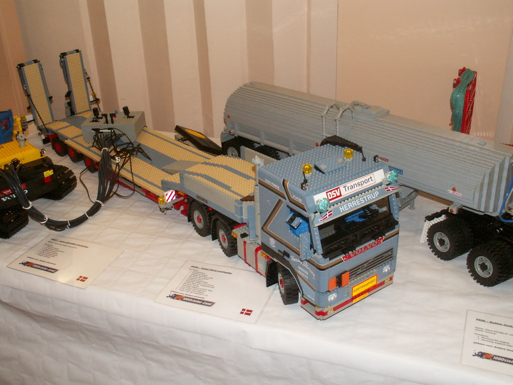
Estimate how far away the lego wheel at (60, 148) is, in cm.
173.9
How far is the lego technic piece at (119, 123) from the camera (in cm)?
163.8
